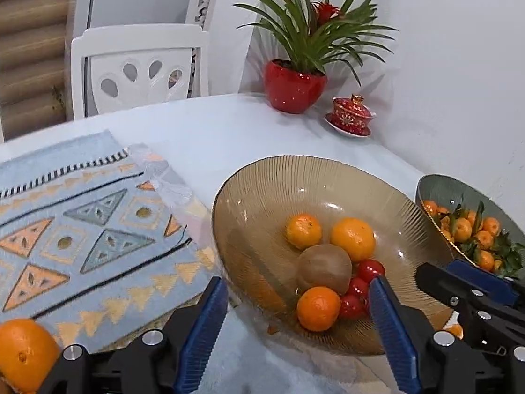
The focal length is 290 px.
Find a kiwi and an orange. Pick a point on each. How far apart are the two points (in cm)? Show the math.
Kiwi: pixel (323, 264), depth ≈ 27.5 cm
Orange: pixel (318, 308), depth ≈ 23.9 cm
Difference in the image plane ≈ 3.3 cm
Depth difference = 27.5 - 23.9 = 3.6 cm
Total distance = √(difference in the image plane² + depth difference²) = √(3.3² + 3.6²) = 4.9 cm
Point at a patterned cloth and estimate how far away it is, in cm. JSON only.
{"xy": [81, 249], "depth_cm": 22.8}
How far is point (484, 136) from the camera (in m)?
0.53
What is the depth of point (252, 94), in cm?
72.8
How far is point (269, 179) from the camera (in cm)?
34.7
